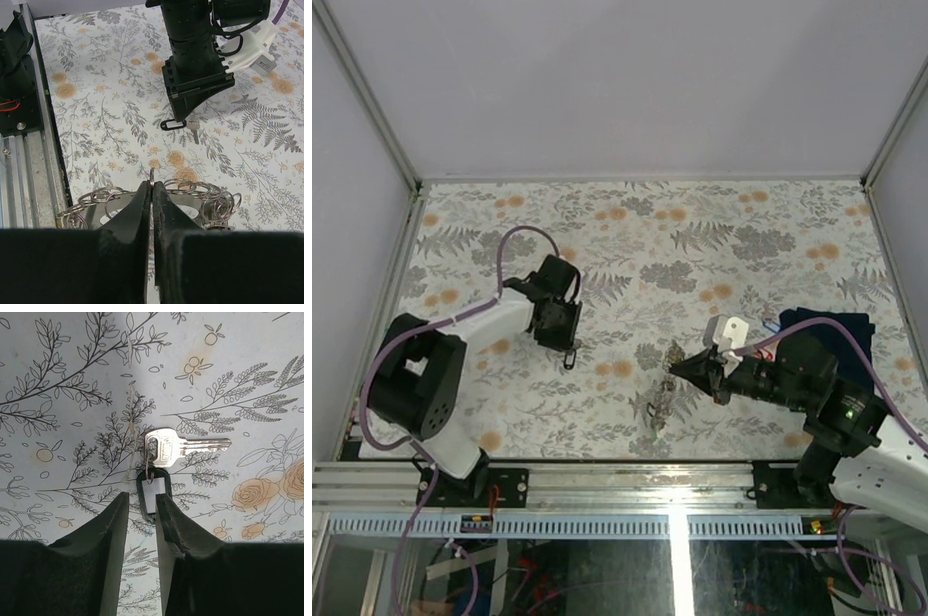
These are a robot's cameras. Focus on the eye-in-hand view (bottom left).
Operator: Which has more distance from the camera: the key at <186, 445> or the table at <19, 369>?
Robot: the key
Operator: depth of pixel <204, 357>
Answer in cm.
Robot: about 12.3 centimeters
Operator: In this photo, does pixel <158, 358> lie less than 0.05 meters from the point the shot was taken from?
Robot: no
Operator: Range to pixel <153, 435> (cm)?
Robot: about 14.1 centimeters
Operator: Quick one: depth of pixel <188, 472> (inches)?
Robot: about 6.2 inches
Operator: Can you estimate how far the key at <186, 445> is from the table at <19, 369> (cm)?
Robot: about 9.5 centimeters
